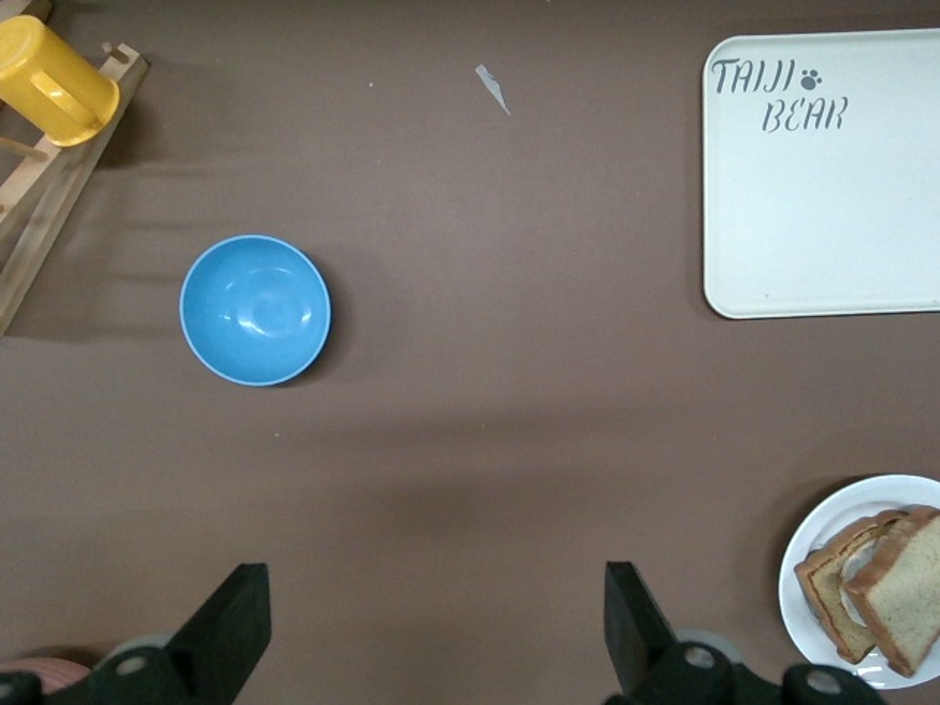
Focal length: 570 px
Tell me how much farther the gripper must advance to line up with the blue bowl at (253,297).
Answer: 38.4 centimetres
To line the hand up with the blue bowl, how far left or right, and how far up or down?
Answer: 20.1 centimetres to the left / 8.8 centimetres up
